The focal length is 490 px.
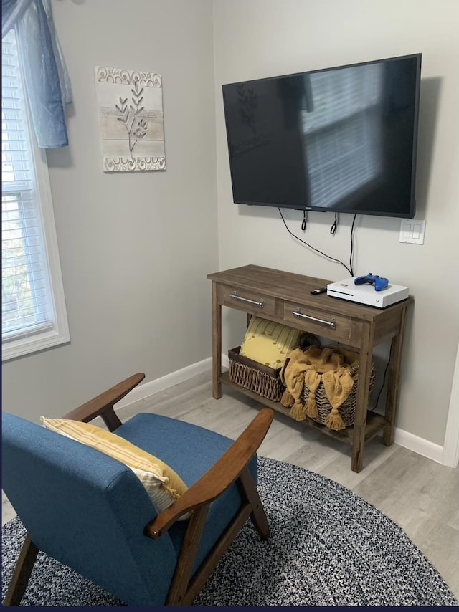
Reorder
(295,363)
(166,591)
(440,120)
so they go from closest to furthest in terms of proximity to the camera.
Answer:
(166,591)
(440,120)
(295,363)

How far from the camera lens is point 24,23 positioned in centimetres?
212

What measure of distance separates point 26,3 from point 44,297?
1.32 m

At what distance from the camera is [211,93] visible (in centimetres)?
301

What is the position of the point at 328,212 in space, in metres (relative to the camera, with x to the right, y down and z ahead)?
(0.52, -0.50, 2.59)

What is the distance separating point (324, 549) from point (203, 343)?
1.73 meters

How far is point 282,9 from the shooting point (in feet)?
8.43

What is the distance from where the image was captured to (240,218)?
3092 mm

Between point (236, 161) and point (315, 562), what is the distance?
2.07 meters

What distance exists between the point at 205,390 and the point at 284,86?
184 cm

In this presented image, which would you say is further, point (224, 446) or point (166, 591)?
point (224, 446)

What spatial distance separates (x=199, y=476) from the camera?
5.49ft

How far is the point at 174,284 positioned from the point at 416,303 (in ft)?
4.77

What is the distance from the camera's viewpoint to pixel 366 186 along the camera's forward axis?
2.28 meters

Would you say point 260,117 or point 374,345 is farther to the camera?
point 260,117

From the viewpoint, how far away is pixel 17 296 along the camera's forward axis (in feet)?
7.93

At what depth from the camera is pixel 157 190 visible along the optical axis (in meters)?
2.85

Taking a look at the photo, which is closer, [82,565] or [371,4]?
[82,565]

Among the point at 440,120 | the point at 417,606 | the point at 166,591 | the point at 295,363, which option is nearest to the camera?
the point at 166,591

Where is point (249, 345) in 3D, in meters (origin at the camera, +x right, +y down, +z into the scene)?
(0.11, 0.23, 2.82)

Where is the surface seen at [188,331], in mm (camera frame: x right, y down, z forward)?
(-274, 169, 3246)

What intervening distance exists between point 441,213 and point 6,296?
2073mm

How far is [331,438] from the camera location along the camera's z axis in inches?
102
